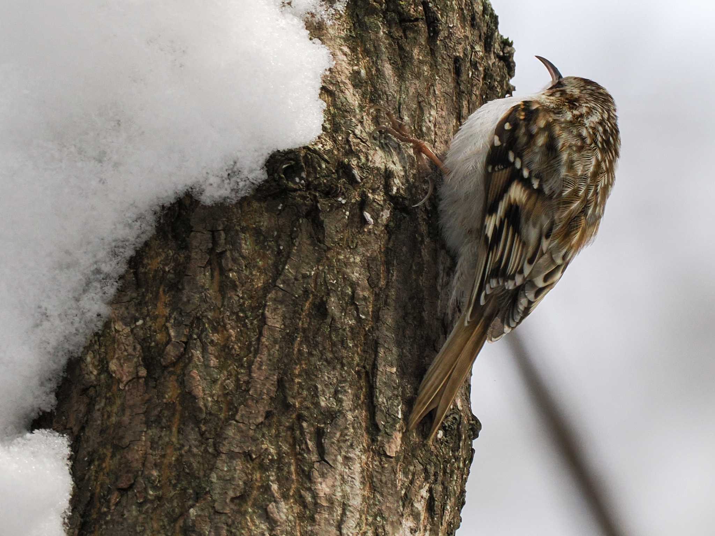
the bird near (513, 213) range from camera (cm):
28.0
